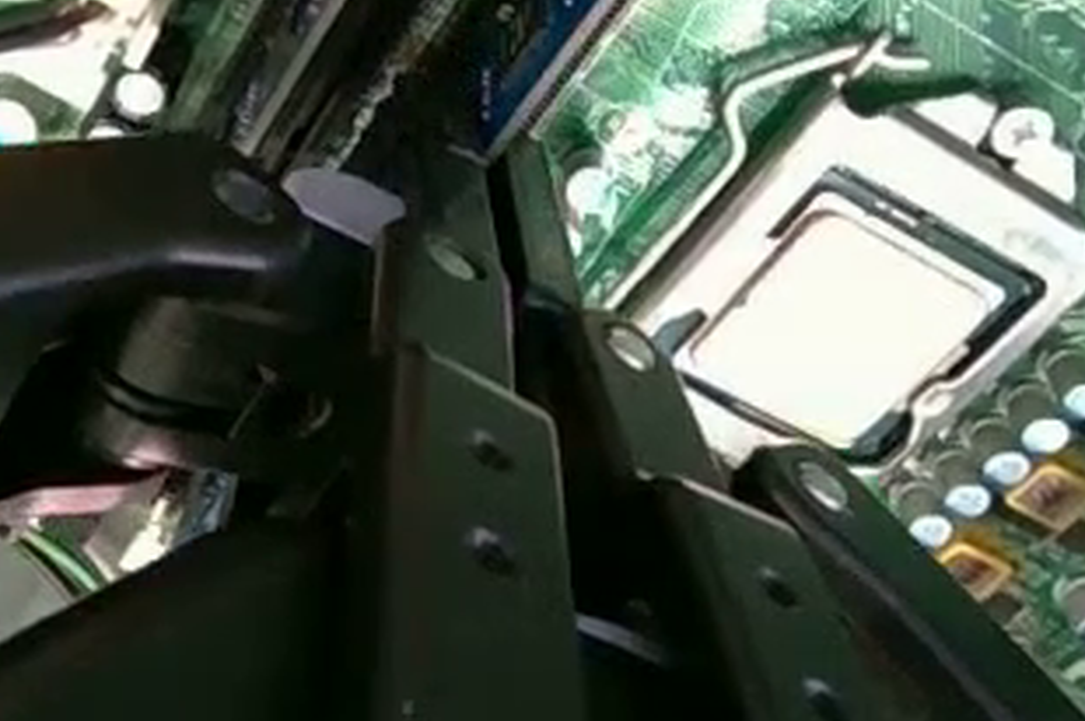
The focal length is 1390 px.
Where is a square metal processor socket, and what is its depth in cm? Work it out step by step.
Location: (855, 313)
Edge pixels: (766, 415), (918, 241)
Span in pixels = √((918 - 766)² + (415 - 241)²) = 231 px
Real span ≈ 3.2 cm
Distance = focal length · real span / span in pixels = 1390 · 3.2 / 231 = 19.3 cm
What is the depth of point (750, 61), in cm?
16.8
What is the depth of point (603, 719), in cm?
8.8
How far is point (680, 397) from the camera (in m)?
0.128
